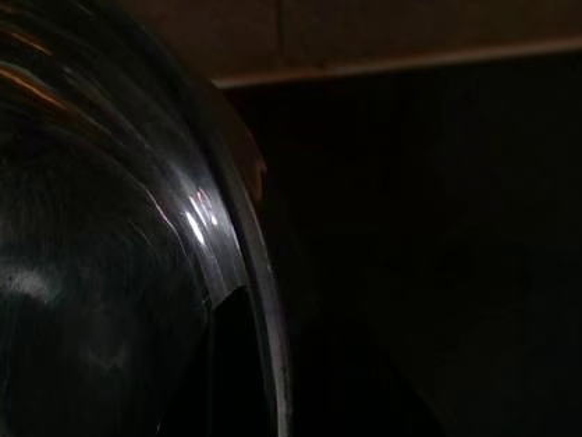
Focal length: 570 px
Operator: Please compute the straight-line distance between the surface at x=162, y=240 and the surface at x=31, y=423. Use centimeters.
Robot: About 5.8 cm
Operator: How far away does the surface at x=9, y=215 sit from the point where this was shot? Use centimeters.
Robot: About 13.6 cm
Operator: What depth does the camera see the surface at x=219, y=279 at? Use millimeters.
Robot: About 107 mm
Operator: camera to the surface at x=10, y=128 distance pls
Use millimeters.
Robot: About 133 mm
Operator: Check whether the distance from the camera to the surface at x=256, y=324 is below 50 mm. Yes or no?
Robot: No
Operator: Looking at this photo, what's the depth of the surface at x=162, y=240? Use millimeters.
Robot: About 120 mm
